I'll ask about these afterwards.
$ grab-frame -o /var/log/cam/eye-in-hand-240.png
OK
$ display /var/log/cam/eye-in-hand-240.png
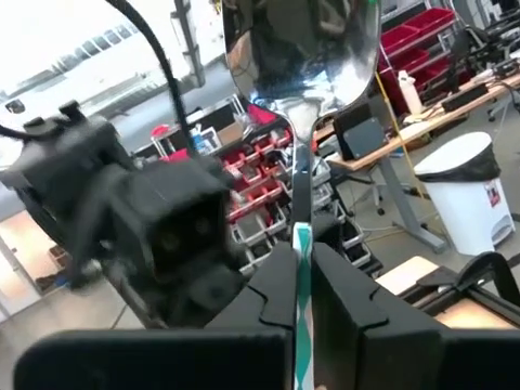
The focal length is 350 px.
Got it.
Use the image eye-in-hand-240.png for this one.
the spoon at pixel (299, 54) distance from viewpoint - 0.11 metres
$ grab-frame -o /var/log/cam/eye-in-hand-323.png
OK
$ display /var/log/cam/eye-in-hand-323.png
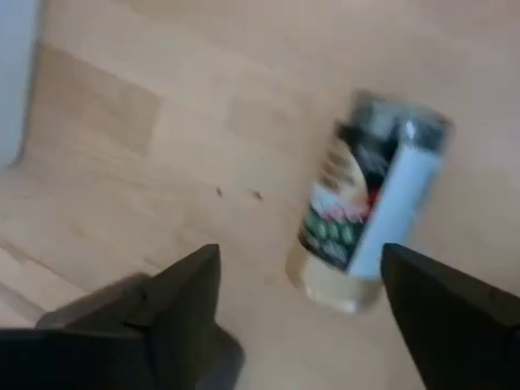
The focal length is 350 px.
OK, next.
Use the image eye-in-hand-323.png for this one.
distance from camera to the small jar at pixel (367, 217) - 0.17 metres
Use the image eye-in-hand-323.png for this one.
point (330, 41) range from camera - 0.21 metres
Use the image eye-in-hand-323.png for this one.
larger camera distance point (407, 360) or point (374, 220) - point (407, 360)
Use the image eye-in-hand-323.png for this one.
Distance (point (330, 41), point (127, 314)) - 0.20 metres
